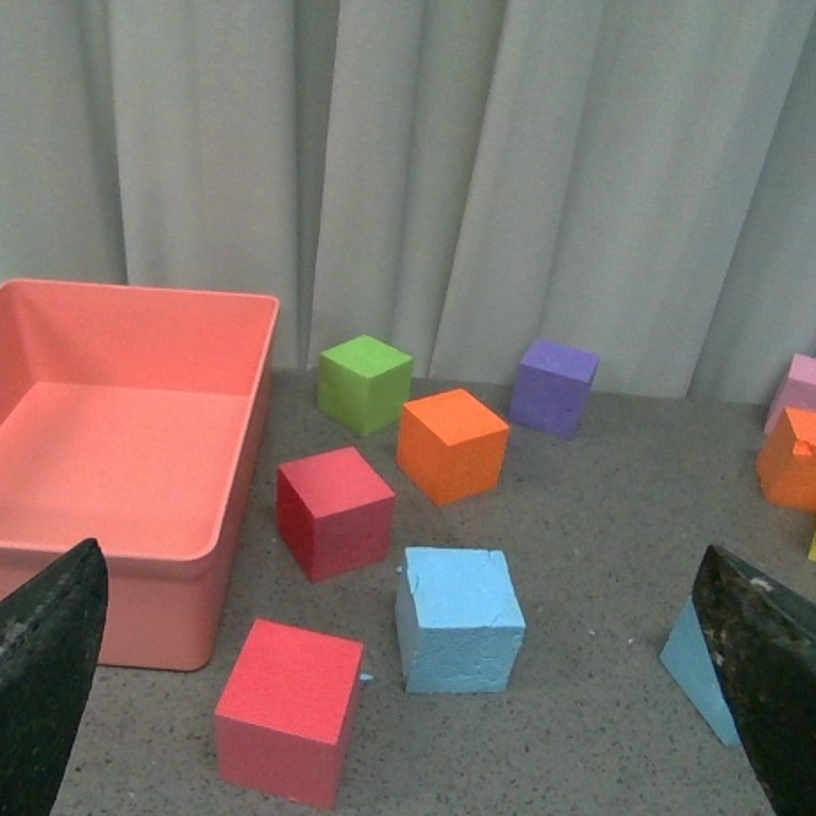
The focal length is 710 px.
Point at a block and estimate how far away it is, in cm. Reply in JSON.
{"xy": [287, 703], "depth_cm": 33.5}
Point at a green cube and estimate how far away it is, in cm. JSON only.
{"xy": [365, 372], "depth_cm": 61.5}
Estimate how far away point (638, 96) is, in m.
0.576
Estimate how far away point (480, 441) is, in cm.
54.2
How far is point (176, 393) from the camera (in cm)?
67.2
